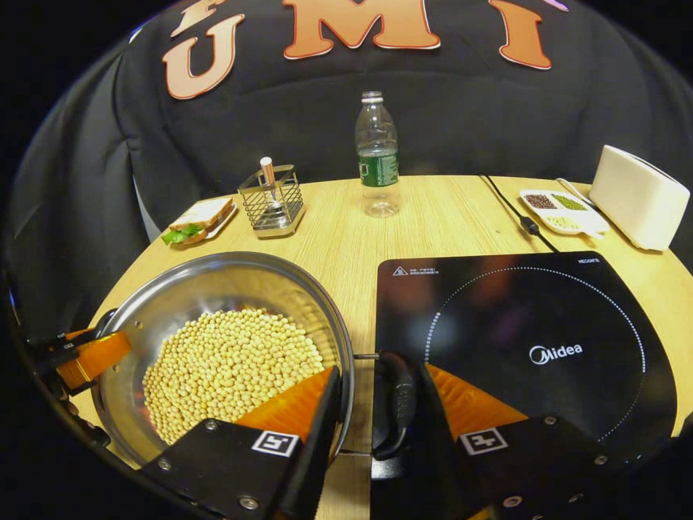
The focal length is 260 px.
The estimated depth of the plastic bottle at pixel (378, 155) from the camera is 36.2 cm.
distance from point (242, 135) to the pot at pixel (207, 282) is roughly 54.2 cm
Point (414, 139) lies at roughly 56.6 cm from the camera.
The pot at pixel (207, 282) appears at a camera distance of 26.9 cm.
